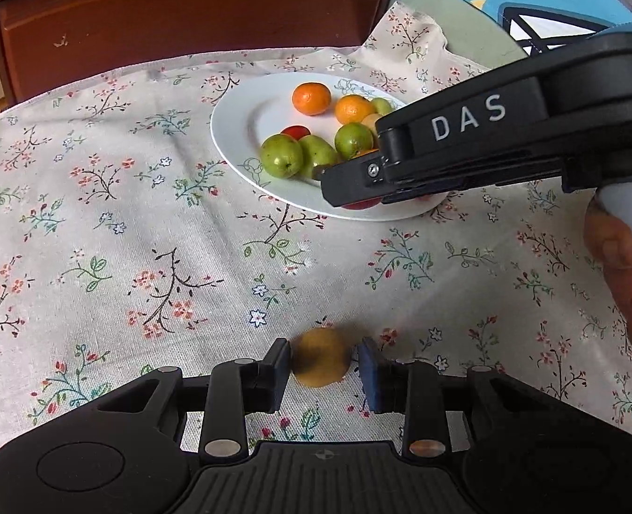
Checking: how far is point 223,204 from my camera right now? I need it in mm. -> 220
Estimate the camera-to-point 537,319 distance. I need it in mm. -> 207
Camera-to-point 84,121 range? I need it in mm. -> 240
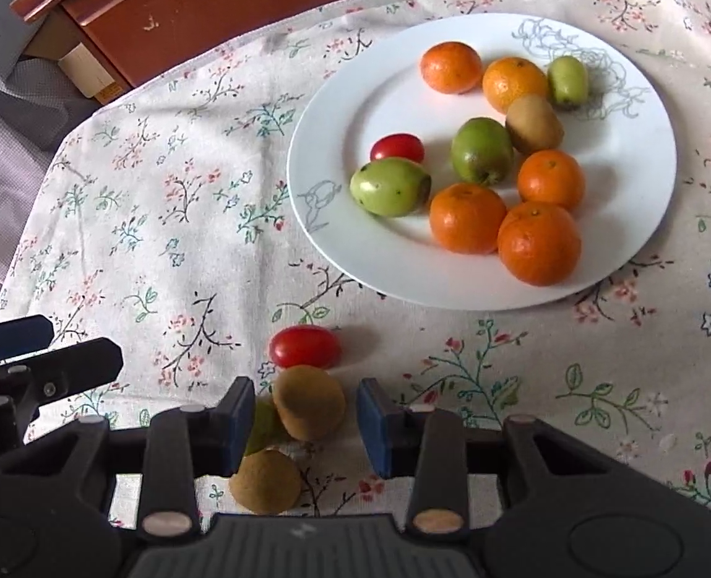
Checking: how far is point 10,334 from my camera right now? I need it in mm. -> 180
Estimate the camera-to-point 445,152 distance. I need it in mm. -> 225
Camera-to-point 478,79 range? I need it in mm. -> 227
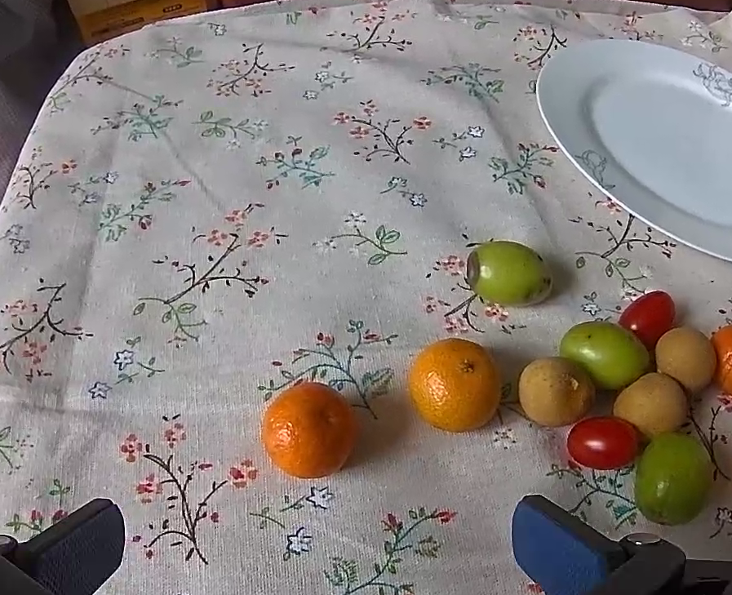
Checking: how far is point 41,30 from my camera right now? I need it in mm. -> 473
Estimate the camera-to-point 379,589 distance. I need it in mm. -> 186
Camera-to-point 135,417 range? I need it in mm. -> 224
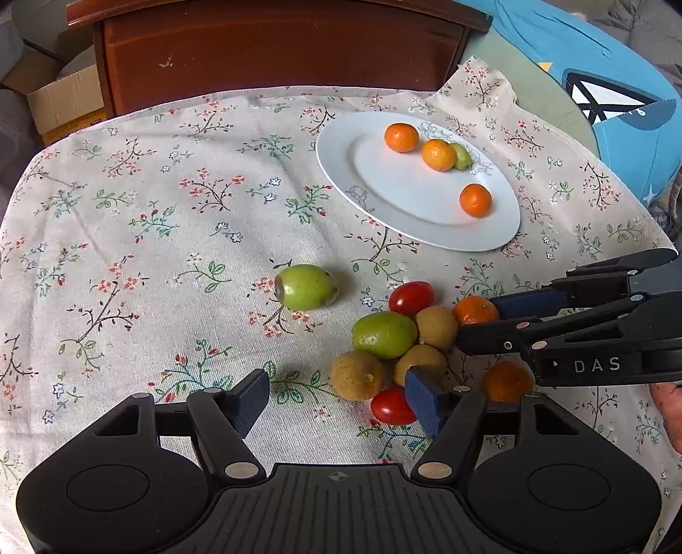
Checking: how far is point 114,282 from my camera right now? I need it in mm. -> 181
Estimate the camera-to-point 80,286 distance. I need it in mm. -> 173
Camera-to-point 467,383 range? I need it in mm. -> 183
